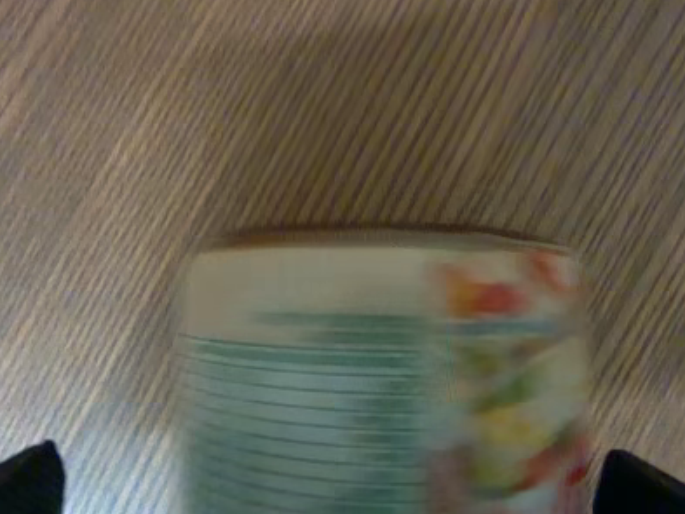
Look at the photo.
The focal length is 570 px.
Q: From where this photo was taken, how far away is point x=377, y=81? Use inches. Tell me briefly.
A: 5.4 inches from the camera.
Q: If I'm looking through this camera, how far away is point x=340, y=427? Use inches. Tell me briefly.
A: Roughly 3.3 inches from the viewpoint.
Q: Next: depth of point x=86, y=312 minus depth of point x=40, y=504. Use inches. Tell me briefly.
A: Around 1.6 inches deeper.
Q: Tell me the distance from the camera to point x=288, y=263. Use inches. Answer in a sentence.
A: The camera is 3.5 inches from point x=288, y=263.
